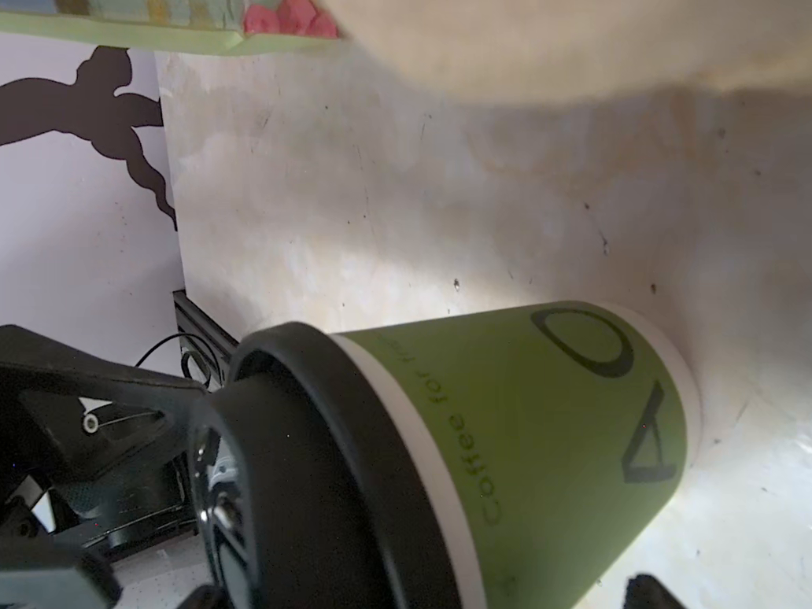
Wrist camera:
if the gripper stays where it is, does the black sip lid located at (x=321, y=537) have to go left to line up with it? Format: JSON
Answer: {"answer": false}
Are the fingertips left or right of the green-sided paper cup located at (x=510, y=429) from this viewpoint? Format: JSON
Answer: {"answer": "left"}
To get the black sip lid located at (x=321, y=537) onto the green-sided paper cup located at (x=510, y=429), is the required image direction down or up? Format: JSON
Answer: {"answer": "up"}
